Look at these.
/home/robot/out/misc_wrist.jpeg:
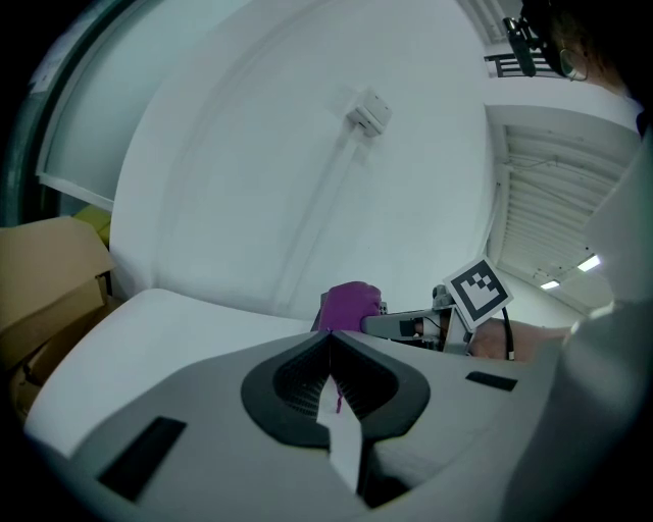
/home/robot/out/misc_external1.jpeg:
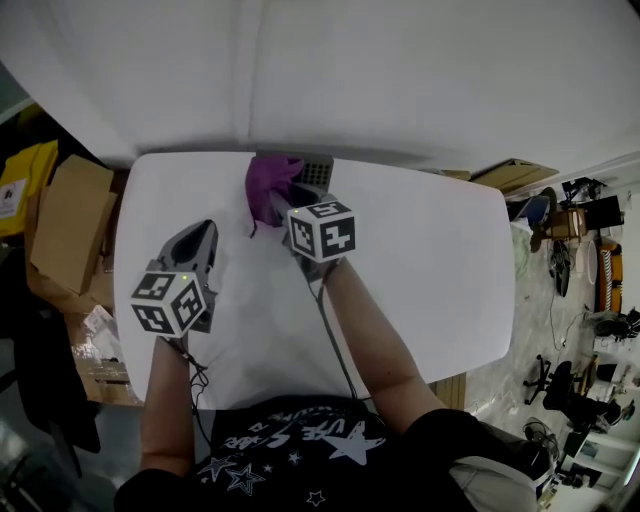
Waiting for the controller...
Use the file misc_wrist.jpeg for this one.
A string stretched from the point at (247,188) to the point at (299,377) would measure 27.9 cm.
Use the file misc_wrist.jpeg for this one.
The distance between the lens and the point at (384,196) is 38.7 cm.
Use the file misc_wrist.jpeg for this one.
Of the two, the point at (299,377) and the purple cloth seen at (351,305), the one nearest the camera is the point at (299,377).
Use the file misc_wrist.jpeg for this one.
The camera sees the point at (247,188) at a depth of 23.5 cm.
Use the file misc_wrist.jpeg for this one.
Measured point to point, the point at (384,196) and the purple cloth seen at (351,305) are 31.5 cm apart.
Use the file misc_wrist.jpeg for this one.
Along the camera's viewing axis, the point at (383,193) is 38.2 cm out.
